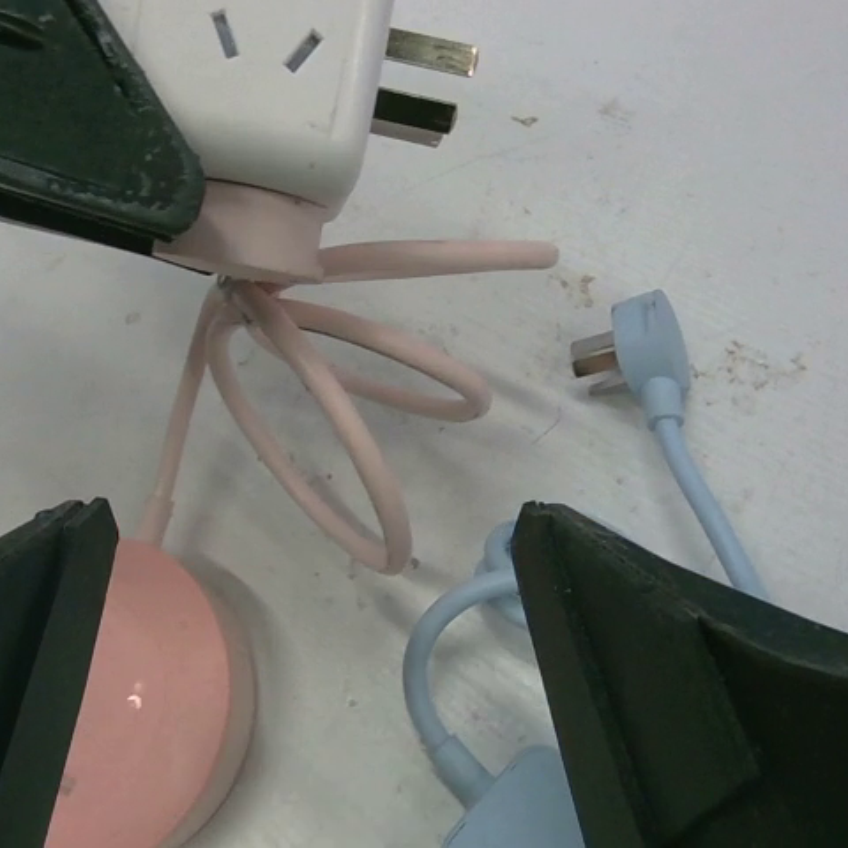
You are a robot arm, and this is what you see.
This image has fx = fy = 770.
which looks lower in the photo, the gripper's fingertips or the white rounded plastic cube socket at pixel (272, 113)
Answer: the gripper's fingertips
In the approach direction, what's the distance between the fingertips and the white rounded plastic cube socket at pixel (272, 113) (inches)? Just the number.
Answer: 1.7
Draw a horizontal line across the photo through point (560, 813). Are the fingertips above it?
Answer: yes
